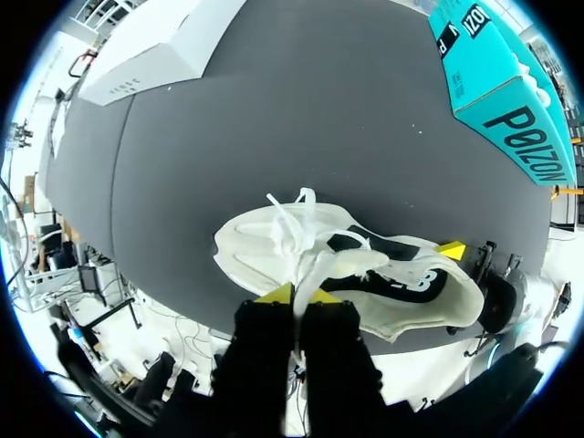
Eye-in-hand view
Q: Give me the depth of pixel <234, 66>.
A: 21.2 cm.
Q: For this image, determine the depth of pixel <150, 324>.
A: 118.4 cm.
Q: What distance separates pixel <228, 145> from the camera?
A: 22.4 cm.
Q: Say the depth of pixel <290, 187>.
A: 22.3 cm.
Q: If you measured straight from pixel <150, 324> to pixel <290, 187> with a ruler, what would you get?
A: 196.9 cm.
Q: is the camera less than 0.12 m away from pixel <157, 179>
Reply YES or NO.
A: NO.
